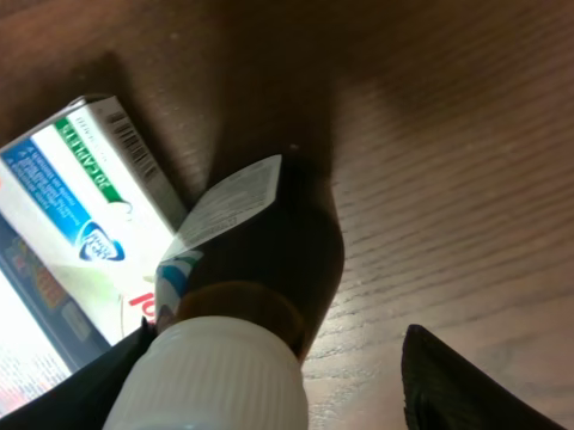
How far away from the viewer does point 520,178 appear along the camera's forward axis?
145 mm

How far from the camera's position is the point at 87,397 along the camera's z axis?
66 millimetres

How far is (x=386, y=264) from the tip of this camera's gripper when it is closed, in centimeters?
8.0

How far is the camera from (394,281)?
16.4 cm

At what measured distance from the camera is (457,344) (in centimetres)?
17.6

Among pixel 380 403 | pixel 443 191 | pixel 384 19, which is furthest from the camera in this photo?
pixel 380 403

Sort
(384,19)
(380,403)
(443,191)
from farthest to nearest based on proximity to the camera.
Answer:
(380,403) → (443,191) → (384,19)

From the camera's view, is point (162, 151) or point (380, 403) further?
point (380, 403)

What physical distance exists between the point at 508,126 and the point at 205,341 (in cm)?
13.0

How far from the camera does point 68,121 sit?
115 millimetres

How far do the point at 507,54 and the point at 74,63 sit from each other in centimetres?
14.8

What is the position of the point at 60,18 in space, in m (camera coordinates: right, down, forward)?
(-0.077, -0.067, 0.129)

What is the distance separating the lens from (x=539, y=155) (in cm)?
14.1

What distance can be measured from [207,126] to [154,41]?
33 mm

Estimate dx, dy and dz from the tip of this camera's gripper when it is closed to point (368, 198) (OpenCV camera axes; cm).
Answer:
(3.3, -4.1, 5.5)

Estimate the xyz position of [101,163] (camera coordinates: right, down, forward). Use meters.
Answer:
(-0.058, -0.016, 0.121)

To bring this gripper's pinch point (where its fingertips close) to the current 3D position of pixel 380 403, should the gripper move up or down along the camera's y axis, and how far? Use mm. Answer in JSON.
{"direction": "down", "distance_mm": 58}

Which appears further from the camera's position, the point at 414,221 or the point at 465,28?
the point at 414,221

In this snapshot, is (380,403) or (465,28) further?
(380,403)

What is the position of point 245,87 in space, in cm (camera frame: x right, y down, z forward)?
(-1.4, -4.5, 13.6)

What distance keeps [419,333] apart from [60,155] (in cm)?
11.5

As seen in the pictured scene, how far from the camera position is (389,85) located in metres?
0.13

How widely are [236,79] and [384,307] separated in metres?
0.11

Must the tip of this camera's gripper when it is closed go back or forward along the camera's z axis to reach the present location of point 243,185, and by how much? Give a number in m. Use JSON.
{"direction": "forward", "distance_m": 0.029}

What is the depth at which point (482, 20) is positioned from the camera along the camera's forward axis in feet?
0.41

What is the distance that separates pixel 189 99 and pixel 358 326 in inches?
4.67

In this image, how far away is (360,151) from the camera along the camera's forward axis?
0.470 ft
